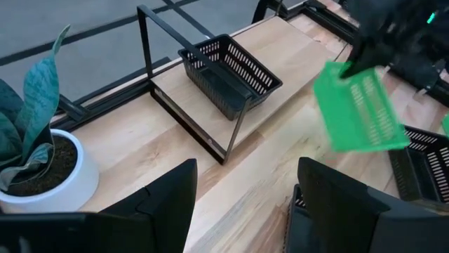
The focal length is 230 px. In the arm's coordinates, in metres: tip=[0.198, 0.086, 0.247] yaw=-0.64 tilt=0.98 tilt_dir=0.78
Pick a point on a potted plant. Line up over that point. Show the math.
Potted plant: pixel (49, 171)
Going straight down, the gripper lands at: (195, 247)
Offset right in the image ≈ -0.190 m
Offset up in the image ≈ 0.069 m
Image right, in the arm's axes = (cos(yaw), sin(yaw)) = (cos(-0.64), sin(-0.64)) = (0.802, -0.597)
Image up, in the arm's axes = (-sin(yaw), cos(yaw)) = (0.597, 0.802)
Move = offset right × image right + offset up × image up = -0.190 × (0.802, -0.597) + 0.069 × (0.597, 0.802) = (-0.111, 0.169) m
New position = tip + move = (0.198, 0.086) + (-0.111, 0.169) = (0.087, 0.255) m
Length of the move = √((-0.111)² + 0.169²) = 0.202 m
Lined up already (within 0.02 m)? 0.202 ≥ 0.02, so no
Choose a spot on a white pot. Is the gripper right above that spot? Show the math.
White pot: pixel (64, 199)
Going straight down, the gripper lands at: (195, 247)
Offset right in the image ≈ -0.170 m
Offset up in the image ≈ 0.043 m
Image right, in the arm's axes = (cos(yaw), sin(yaw)) = (cos(-0.64), sin(-0.64)) = (0.802, -0.597)
Image up, in the arm's axes = (-sin(yaw), cos(yaw)) = (0.597, 0.802)
Move = offset right × image right + offset up × image up = -0.170 × (0.802, -0.597) + 0.043 × (0.597, 0.802) = (-0.111, 0.136) m
New position = tip + move = (0.198, 0.086) + (-0.111, 0.136) = (0.087, 0.222) m
Length of the move = √((-0.111)² + 0.136²) = 0.176 m
Lined up (within 0.02 m)? 0.176 ≥ 0.02, so no
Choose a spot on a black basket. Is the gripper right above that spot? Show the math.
Black basket: pixel (250, 81)
Going straight down, the gripper lands at: (195, 247)
Offset right in the image ≈ 0.080 m
Offset up in the image ≈ 0.286 m
Image right, in the arm's axes = (cos(yaw), sin(yaw)) = (cos(-0.64), sin(-0.64)) = (0.802, -0.597)
Image up, in the arm's axes = (-sin(yaw), cos(yaw)) = (0.597, 0.802)
Move = offset right × image right + offset up × image up = 0.080 × (0.802, -0.597) + 0.286 × (0.597, 0.802) = (0.235, 0.182) m
New position = tip + move = (0.198, 0.086) + (0.235, 0.182) = (0.433, 0.268) m
Length of the move = √(0.235² + 0.182²) = 0.297 m
Lined up (within 0.02 m)? 0.297 ≥ 0.02, so no
